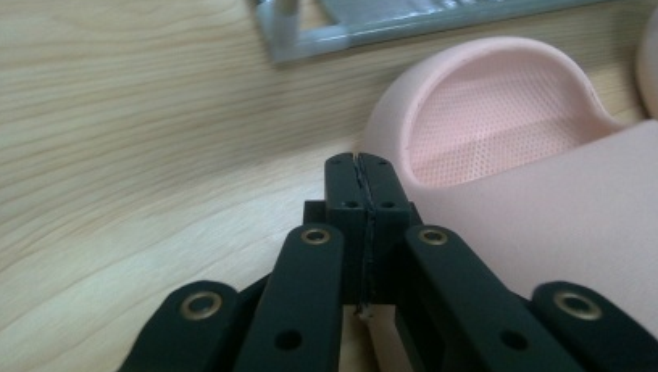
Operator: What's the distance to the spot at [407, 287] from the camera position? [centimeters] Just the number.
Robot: 7.8
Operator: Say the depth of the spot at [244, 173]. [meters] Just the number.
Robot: 0.134
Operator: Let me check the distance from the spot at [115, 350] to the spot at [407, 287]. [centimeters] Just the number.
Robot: 9.2
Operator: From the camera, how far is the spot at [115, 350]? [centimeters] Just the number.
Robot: 10.6
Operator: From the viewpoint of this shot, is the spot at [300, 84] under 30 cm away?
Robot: yes
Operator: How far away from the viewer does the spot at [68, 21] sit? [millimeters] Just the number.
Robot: 143
